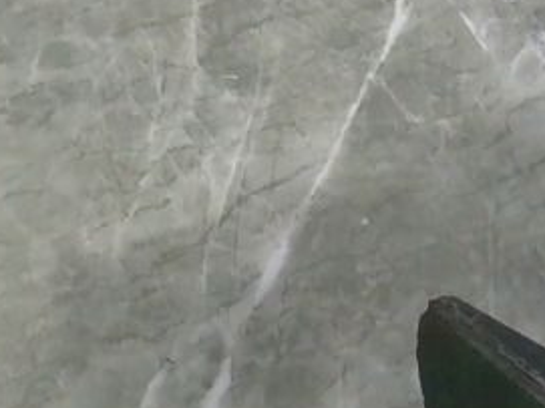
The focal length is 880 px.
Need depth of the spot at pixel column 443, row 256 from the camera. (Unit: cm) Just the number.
23.8

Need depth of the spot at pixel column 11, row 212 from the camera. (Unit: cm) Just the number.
23.6

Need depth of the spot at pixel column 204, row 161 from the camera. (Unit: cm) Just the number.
24.8

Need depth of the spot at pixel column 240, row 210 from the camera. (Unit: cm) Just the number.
24.1

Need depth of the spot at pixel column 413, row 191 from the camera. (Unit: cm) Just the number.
24.7

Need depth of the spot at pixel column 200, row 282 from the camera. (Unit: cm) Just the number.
22.9

